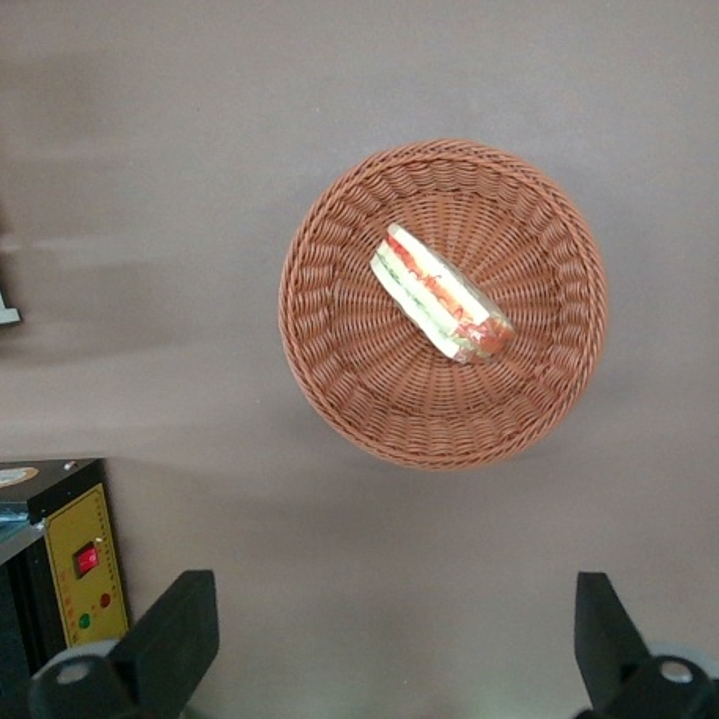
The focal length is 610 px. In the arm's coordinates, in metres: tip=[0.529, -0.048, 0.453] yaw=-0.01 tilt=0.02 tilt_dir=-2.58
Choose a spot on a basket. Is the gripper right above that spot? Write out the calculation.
Basket: at (332, 362)
Going straight down, the gripper lands at: (440, 359)
Gap right in the picture ≈ -0.103 m
Gap up in the picture ≈ -0.002 m
Picture right, in the arm's axes = (cos(yaw), sin(yaw)) = (cos(-0.01), sin(-0.01)) = (1.000, -0.010)
Picture up, in the arm's axes = (-sin(yaw), cos(yaw)) = (0.010, 1.000)
Move = gap right × picture right + gap up × picture up = -0.103 × (1.000, -0.010) + (-0.002) × (0.010, 1.000) = (-0.103, -0.001) m
Goal = tip + move = (0.529, -0.048) + (-0.103, -0.001) = (0.426, -0.049) m
Length of the move = √((-0.103)² + (-0.001)²) = 0.103 m
Lined up (within 0.02 m)? 0.103 ≥ 0.02, so no
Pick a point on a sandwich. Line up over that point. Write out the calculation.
Sandwich: at (442, 294)
Going straight down, the gripper lands at: (440, 359)
Gap right in the picture ≈ 0.005 m
Gap up in the picture ≈ 0.064 m
Picture right, in the arm's axes = (cos(yaw), sin(yaw)) = (cos(-0.01), sin(-0.01)) = (1.000, -0.010)
Picture up, in the arm's axes = (-sin(yaw), cos(yaw)) = (0.010, 1.000)
Move = gap right × picture right + gap up × picture up = 0.005 × (1.000, -0.010) + 0.064 × (0.010, 1.000) = (0.006, 0.064) m
Goal = tip + move = (0.529, -0.048) + (0.006, 0.064) = (0.535, 0.016) m
Length of the move = √(0.006² + 0.064²) = 0.064 m
Lined up already (within 0.02 m)? 0.064 ≥ 0.02, so no
